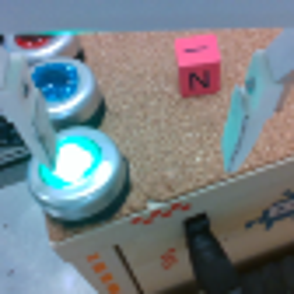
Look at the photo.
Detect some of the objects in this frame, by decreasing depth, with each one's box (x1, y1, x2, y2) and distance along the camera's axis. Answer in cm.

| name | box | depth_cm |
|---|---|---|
| silver round push light | [4, 32, 80, 63] | 33.3 |
| pink cube | [175, 35, 220, 98] | 30.3 |
| silver round push light | [32, 56, 105, 130] | 29.6 |
| silver round push light | [28, 126, 126, 220] | 25.2 |

